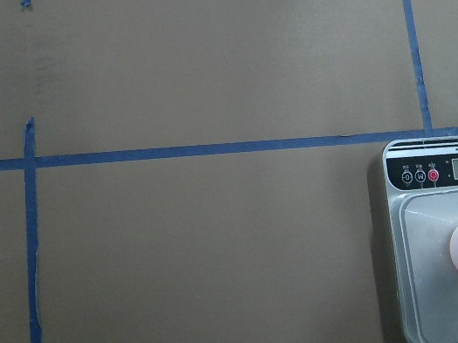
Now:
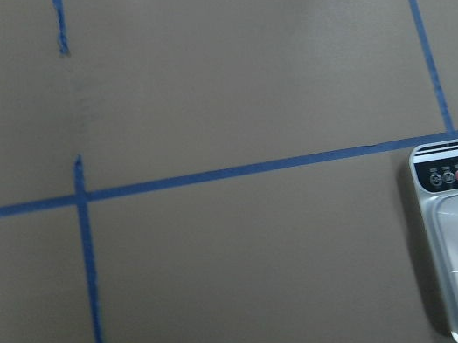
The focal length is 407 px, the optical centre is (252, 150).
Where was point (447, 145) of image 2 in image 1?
[423, 142]
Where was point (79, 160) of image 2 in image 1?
[31, 122]
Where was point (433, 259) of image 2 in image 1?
[394, 259]
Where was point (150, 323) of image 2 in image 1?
[93, 300]
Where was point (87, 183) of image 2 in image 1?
[38, 148]
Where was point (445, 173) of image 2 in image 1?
[417, 171]
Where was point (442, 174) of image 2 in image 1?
[414, 172]
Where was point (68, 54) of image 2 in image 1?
[30, 8]
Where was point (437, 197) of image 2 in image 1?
[406, 195]
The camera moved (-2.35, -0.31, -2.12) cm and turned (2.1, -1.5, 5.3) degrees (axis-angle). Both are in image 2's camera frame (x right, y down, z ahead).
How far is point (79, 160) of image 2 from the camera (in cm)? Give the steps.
Match in image 1: (31, 122)
Lens distortion: small
Without the rotation = (31, 122) rotated by (-2.1, 1.5, -5.3) degrees = (44, 157)
Parallax in x = 44 - 79 = -35 px
Pixels from centre = 44 - 252 = -208 px
Depth = (focal length * move right - pixels from centre * move ahead) / parallax = (407 * (-2.35) - (-208) * (-2.12)) / (-35) = (-956.45 - 440.96) / (-35) = -1397.41 / (-35) = 39.9 cm
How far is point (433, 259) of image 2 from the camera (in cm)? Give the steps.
Match in image 1: (394, 259)
Lens distortion: small
Without the rotation = (394, 259) rotated by (-2.1, 1.5, -5.3) degrees = (418, 262)
Parallax in x = 418 - 433 = -15 px
Pixels from centre = 418 - 252 = 166 px
Depth = (focal length * move right - pixels from centre * move ahead) / parallax = (407 * (-2.35) - 166 * (-2.12)) / (-15) = (-956.45 - (-351.92)) / (-15) = -604.53 / (-15) = 40.3 cm
